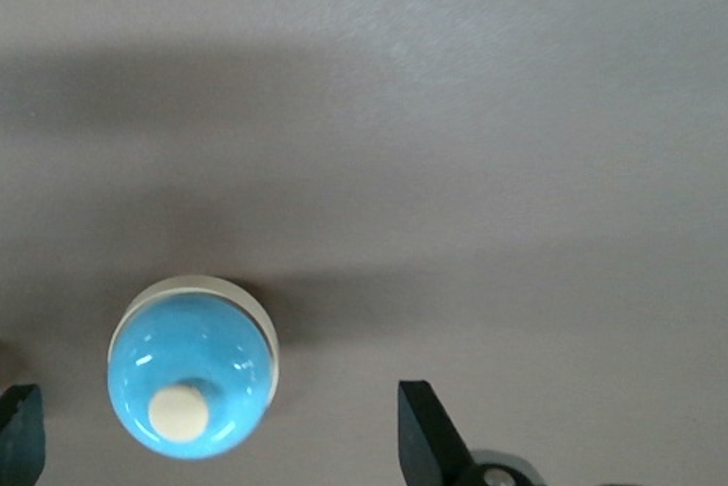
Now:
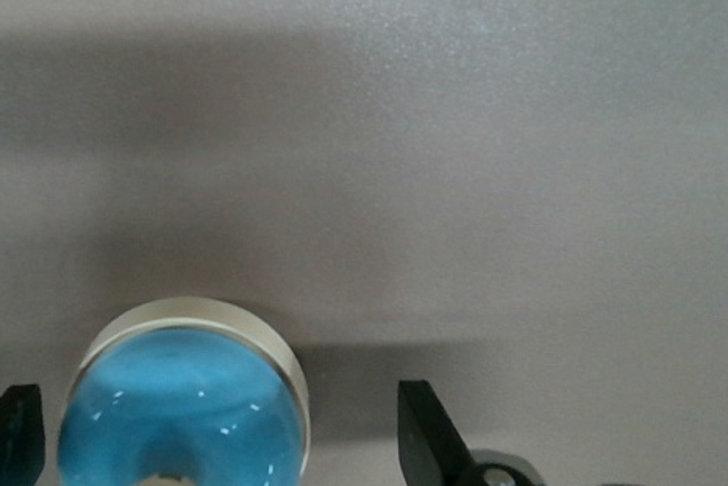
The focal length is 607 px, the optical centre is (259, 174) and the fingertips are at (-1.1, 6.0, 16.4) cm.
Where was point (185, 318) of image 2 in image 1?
[193, 285]
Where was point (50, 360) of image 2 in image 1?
[100, 313]
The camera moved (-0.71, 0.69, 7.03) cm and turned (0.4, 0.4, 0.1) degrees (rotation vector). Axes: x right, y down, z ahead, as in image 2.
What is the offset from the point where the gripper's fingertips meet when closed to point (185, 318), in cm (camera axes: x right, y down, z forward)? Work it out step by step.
In image 1: (193, 285)
Lens distortion: small
With the camera's turn undone = (193, 285) rotated by (-0.4, -0.4, -0.1) degrees = (189, 290)
Parallax in y = 290 − 318 = -28 px
Pixels from centre = 290 − 174 = 116 px
Depth = (focal length × move down − pixels from centre × move ahead) / parallax = (607 × 0.69 − 116 × 7.03) / (-28) = (418.83 − 815.48) / (-28) = -396.65 / (-28) = 14.2 cm
Right of the camera = (x − centre x) × depth / focal length = (185 − 259) × 14.2 / 607 = -1.7 cm
Down from the camera = (y − centre y) × depth / focal length = (318 − 174) × 14.2 / 607 = 3.4 cm
Offset = (right, down, depth) − fingertips = (-1.7, 3.4, 14.2) − (-1.1, 6.0, 16.4) = (-0.6, -2.6, -2.2) cm
Between the fingers? no
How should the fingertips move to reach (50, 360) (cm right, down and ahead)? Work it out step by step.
In image 1: (100, 313)
Lens distortion: small
With the camera's turn undone = (100, 313) rotated by (-0.4, -0.4, -0.1) degrees = (95, 318)
Parallax in x = 95 − 50 = 45 px
Pixels from centre = 95 − 259 = -164 px
Depth = (focal length × move right − pixels from centre × move ahead) / parallax = (607 × (-0.71) − (-164) × 7.03) / 45 = (-430.97 − (-1152.92)) / 45 = 721.95 / 45 = 16.0 cm
Right of the camera = (x − centre x) × depth / focal length = (50 − 259) × 16.0 / 607 = -5.5 cm
Down from the camera = (y − centre y) × depth / focal length = (360 − 174) × 16.0 / 607 = 4.9 cm
Offset = (right, down, depth) − fingertips = (-5.5, 4.9, 16.0) − (-1.1, 6.0, 16.4) = (-4.4, -1.1, -0.4) cm
Between the fingers? maybe
